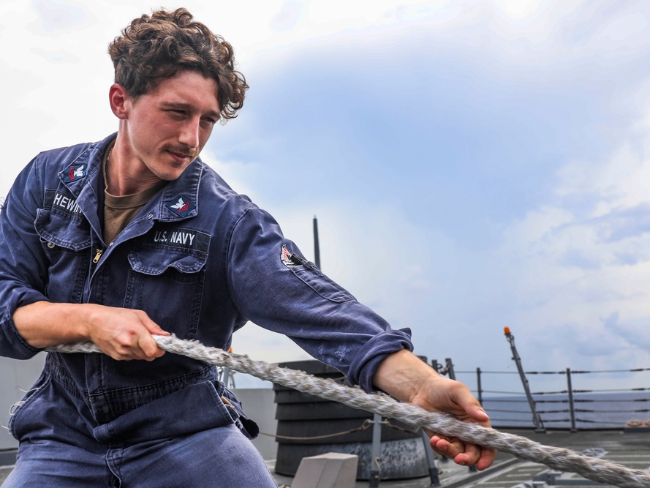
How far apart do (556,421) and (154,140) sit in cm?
962

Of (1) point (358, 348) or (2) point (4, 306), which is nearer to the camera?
(1) point (358, 348)

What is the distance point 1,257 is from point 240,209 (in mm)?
641

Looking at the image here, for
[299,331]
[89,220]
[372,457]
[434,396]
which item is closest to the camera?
[434,396]

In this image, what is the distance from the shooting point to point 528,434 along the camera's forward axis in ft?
33.1

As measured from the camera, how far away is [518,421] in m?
11.4

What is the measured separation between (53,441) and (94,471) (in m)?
0.15

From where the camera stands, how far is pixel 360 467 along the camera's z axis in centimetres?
650

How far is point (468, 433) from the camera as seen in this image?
108 cm

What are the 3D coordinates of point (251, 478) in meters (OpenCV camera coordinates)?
(-0.16, 0.51, 1.49)

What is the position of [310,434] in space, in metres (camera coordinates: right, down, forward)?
(-0.14, 1.87, 6.71)

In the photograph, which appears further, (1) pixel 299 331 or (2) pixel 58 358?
(2) pixel 58 358

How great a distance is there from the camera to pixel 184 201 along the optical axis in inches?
65.6

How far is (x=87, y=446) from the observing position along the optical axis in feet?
5.35

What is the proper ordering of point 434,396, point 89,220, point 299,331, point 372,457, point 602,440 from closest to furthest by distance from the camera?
1. point 434,396
2. point 299,331
3. point 89,220
4. point 372,457
5. point 602,440

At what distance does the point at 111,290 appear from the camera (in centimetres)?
166

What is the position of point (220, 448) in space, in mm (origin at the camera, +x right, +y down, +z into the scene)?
(-238, 464, 1546)

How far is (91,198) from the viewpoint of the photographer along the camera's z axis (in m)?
1.74

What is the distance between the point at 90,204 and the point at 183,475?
0.71 m

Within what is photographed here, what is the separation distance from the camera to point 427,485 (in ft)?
20.0

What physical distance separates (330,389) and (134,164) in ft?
2.66

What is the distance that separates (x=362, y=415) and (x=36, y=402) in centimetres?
508
